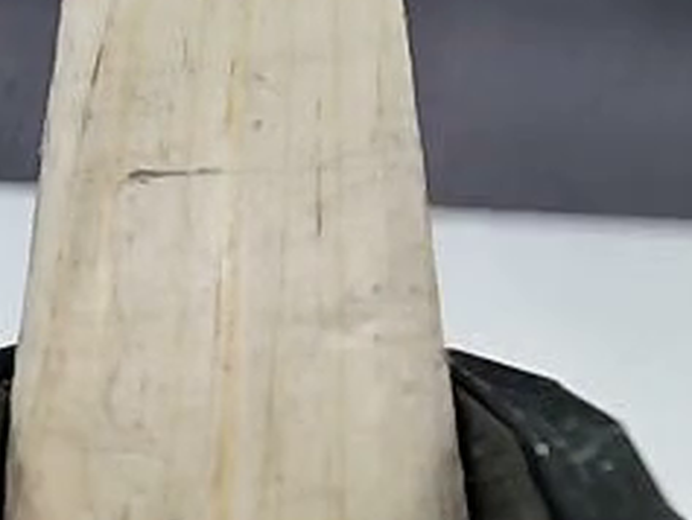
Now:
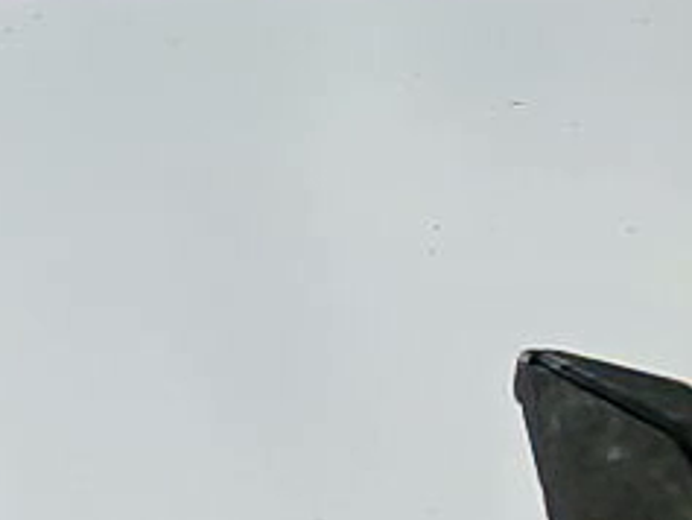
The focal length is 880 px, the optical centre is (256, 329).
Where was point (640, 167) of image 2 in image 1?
out of view
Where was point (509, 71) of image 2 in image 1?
[629, 313]
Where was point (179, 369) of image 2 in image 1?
out of view
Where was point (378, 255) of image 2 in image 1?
hidden
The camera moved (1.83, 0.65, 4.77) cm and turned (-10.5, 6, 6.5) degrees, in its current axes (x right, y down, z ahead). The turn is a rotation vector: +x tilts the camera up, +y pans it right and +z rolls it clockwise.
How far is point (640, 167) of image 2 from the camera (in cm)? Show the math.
Match in image 1: out of view, so can't triangulate
Estimated depth: about 31.3 cm
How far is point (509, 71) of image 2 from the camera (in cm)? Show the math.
Match in image 1: (629, 313)
Lens distortion: small
With the camera's turn undone = (629, 313) rotated by (10.5, -6, -6.5) degrees = (519, 116)
Disparity in y = 116 - 71 = 45 px
Pixels from centre = 116 - 329 = -213 px
Depth = (focal length * move down - pixels from centre * move ahead) / disparity = (880 * 0.65 - (-213) * 4.77) / 45 = (572 - (-1016.01)) / 45 = 1588.01 / 45 = 35.3 cm
